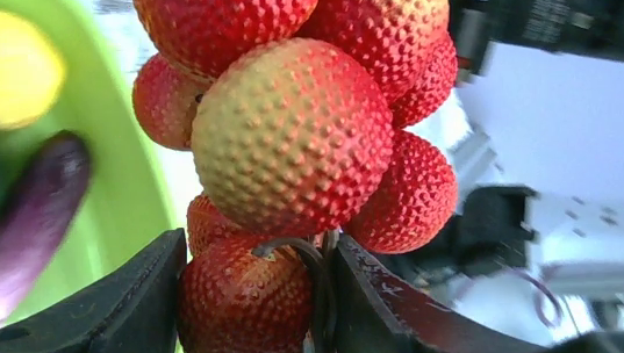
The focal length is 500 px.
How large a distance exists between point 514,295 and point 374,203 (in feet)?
2.403

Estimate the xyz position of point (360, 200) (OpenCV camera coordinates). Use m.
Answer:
(0.009, 0.005, 0.099)

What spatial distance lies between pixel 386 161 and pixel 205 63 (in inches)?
1.63

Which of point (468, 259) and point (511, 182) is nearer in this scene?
point (468, 259)

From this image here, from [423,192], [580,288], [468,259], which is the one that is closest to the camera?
[423,192]

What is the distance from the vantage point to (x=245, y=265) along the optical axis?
11.6cm

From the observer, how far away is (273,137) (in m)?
0.087

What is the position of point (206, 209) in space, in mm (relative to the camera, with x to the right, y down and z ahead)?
(-29, 9, 133)

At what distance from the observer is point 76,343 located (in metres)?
0.063

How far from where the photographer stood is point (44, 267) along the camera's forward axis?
0.958 ft

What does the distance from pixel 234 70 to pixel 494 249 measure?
46.5cm

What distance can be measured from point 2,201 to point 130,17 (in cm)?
20.0

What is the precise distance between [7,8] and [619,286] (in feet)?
2.402

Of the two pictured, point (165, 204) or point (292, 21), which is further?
point (165, 204)

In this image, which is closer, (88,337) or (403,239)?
(88,337)

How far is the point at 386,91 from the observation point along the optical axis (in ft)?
0.367

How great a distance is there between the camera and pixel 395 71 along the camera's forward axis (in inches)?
4.22

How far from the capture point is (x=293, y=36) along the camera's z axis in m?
0.108

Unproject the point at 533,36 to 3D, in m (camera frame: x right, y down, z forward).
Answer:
(0.124, -0.079, 0.295)

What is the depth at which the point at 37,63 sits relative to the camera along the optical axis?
0.282 m

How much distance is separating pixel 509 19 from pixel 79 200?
0.280 metres

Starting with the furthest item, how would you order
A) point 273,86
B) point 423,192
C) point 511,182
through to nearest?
point 511,182 > point 423,192 > point 273,86

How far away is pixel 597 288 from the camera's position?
0.686m
